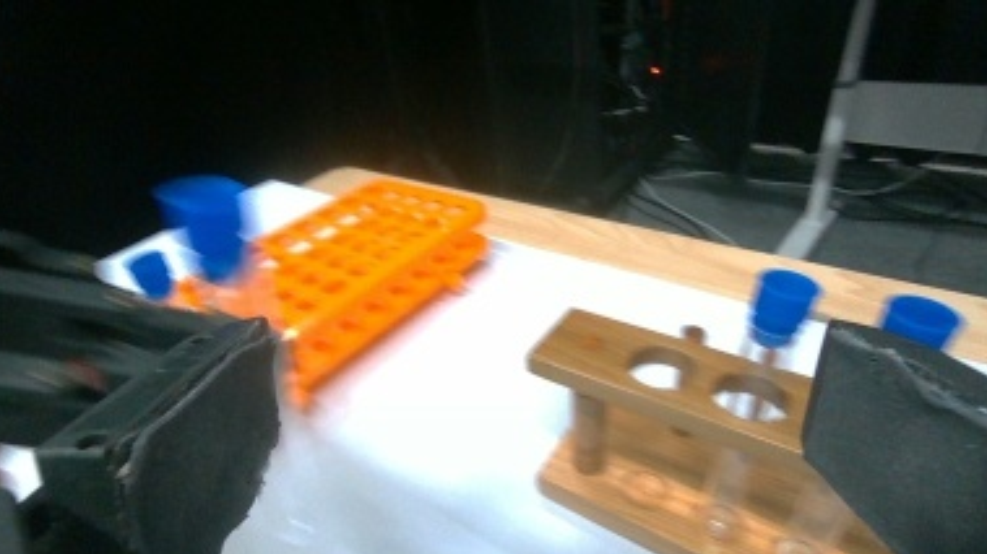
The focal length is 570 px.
In the real world, how long is the blue cap at pixel (787,292)? Round it. 2 cm
